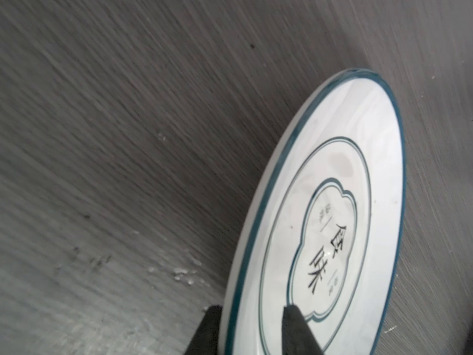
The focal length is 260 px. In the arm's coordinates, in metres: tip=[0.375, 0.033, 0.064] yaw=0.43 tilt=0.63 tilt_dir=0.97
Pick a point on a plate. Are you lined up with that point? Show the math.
Plate: pixel (319, 239)
Where the gripper would land if lowered straight down: (198, 264)
Offset right in the image ≈ 0.075 m
Offset up in the image ≈ 0.002 m
Image right, in the arm's axes = (cos(yaw), sin(yaw)) = (cos(0.43), sin(0.43)) = (0.909, 0.417)
Image up, in the arm's axes = (-sin(yaw), cos(yaw)) = (-0.417, 0.909)
Move = offset right * image right + offset up * image up = 0.075 * (0.909, 0.417) + 0.002 * (-0.417, 0.909) = (0.067, 0.033) m
Target = tip + move = (0.375, 0.033) + (0.067, 0.033) = (0.442, 0.066) m
Distance to move = sqrt(0.067^2 + 0.033^2) = 0.075 m
Lined up (within 0.02 m)? 0.075 >= 0.02, so no
